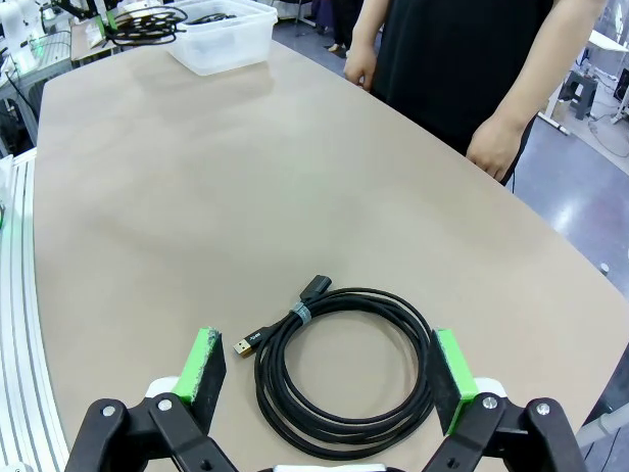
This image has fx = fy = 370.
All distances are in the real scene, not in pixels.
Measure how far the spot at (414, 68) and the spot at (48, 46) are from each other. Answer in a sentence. That's roughly 222.3 cm.
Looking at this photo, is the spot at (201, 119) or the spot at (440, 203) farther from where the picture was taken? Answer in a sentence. I think the spot at (201, 119).
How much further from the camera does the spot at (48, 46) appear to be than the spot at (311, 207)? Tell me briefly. Around 118.3 cm deeper.
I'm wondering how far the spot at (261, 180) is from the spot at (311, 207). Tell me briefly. 8.2 cm or so.
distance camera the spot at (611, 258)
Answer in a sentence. It's about 160.2 cm away.
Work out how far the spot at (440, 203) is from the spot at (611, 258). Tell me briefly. Just about 191.2 cm.
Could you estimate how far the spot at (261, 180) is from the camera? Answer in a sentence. I'd say 46.6 cm.
